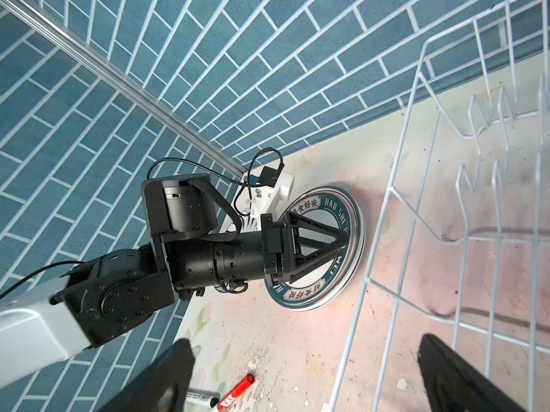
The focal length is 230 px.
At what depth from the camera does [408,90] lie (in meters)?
0.410

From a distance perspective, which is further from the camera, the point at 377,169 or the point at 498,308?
the point at 377,169

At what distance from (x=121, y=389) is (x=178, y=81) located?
71.4 cm

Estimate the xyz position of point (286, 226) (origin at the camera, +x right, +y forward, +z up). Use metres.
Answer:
(0.014, 0.257, -0.022)

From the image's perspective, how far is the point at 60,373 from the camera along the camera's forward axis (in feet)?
1.752

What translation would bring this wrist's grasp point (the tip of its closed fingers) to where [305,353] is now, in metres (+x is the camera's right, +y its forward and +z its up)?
(0.034, 0.232, -0.145)

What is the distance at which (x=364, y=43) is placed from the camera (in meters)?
0.377

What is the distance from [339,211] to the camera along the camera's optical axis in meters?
0.359

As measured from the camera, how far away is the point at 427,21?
12.67 inches

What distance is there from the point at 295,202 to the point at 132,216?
46.0 centimetres

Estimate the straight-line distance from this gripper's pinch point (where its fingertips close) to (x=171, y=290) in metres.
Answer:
0.172

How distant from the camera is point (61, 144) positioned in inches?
23.30

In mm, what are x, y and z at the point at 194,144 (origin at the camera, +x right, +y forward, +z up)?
(-247, 775, 179)

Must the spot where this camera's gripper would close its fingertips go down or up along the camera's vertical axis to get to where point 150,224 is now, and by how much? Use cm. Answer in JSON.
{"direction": "up", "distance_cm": 3.8}

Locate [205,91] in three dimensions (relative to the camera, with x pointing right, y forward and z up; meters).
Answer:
(-0.166, 0.610, 0.263)

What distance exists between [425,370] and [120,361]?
735 mm

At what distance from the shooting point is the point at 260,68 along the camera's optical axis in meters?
0.492

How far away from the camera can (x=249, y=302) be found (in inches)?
18.40

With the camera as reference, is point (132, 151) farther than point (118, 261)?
Yes

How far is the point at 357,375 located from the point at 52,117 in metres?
0.773

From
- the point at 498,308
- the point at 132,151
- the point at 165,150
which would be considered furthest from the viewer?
the point at 165,150

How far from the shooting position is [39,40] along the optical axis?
0.599 metres

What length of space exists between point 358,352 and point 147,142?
0.709 metres

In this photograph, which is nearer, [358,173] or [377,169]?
[377,169]

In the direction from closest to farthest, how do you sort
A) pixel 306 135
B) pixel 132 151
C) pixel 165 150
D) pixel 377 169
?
pixel 377 169 → pixel 306 135 → pixel 132 151 → pixel 165 150

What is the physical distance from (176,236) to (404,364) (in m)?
0.267

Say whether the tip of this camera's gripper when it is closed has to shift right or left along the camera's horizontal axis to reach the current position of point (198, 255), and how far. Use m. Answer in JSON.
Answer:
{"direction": "left", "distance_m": 0.089}
